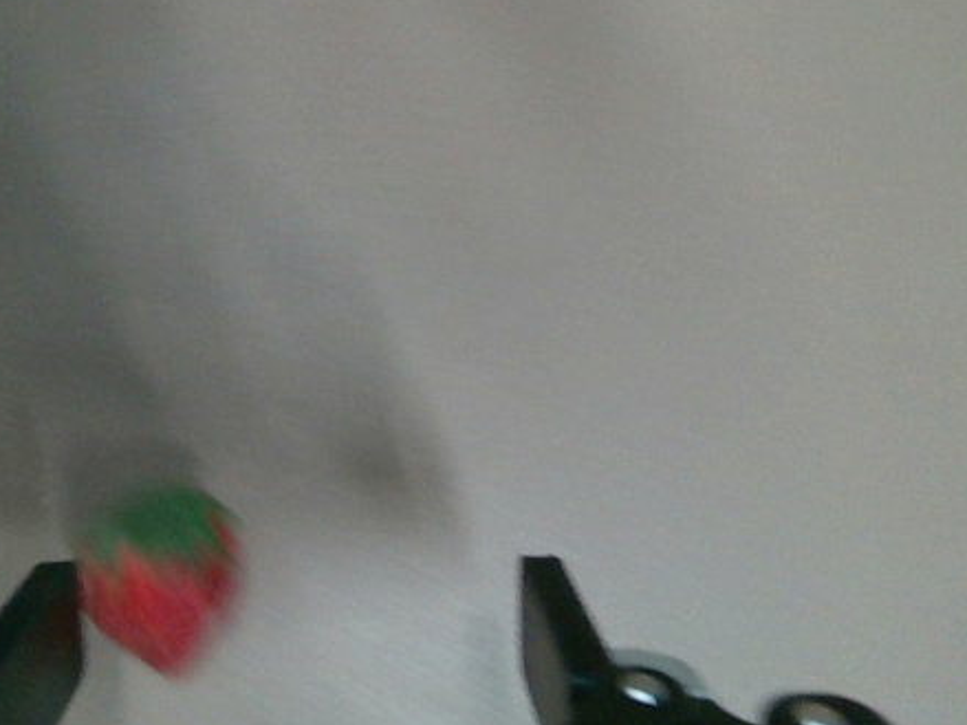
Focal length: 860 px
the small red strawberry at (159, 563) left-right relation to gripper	left
